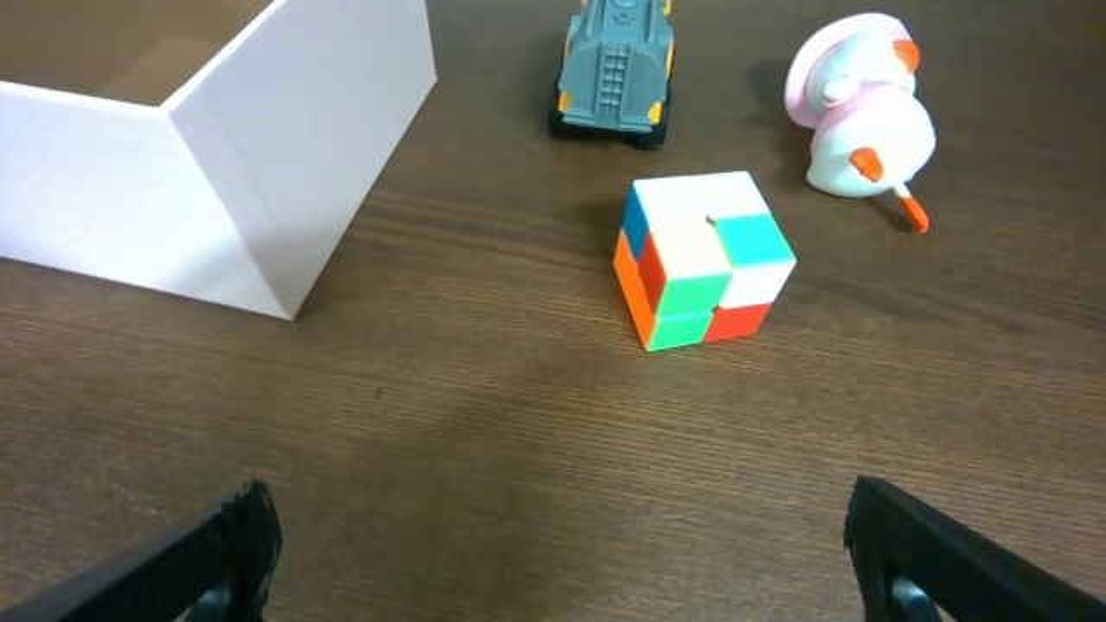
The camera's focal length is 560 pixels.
**The colour cube near (704, 260): how wide? Report lengths in mm. Number only.**
71

**How far is the colour cube near (704, 260) from where the picture was taken? Report lengths in mm. Number only.**
200

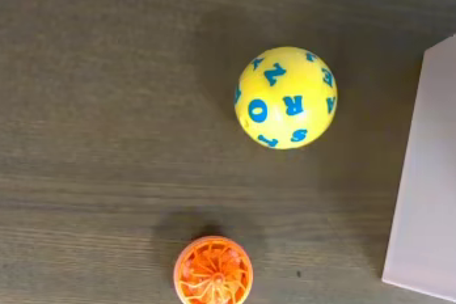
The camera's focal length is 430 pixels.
**The yellow ball near (285, 98): how wide? Report lengths in mm. Number only.**
62

**How far is the yellow ball near (285, 98) from where the picture was taken? Report lengths in mm. Number only.**
252

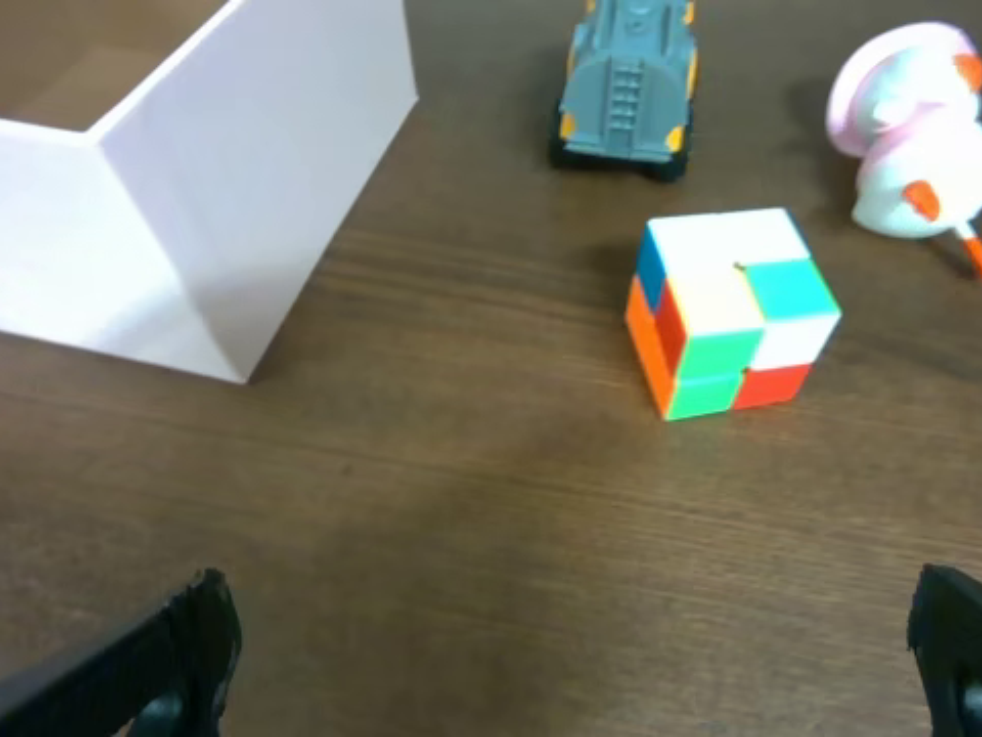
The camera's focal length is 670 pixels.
**How far is the colour cube near (733, 310) from where the picture was taken? Report lengths in mm. Number only.**
202

